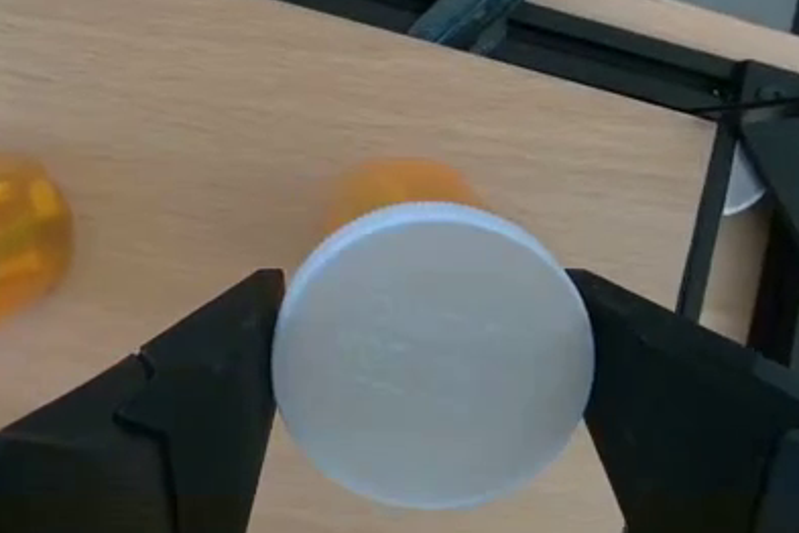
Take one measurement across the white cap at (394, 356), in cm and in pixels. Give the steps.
Actual size ≈ 4.4 cm
Edges: (273, 356), (592, 356)
Apparent size = 592 − 273 = 319 px
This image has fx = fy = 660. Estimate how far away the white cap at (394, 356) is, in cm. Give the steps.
Distance = focal length × actual size ÷ apparent size = 660 × 4.4 ÷ 319 = 9.1 cm
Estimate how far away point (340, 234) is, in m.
0.09
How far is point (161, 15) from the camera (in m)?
0.16
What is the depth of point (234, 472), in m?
0.08
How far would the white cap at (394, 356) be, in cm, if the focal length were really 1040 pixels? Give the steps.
Distance = focal length × actual size ÷ apparent size = 1040 × 4.4 ÷ 319 = 14.3 cm
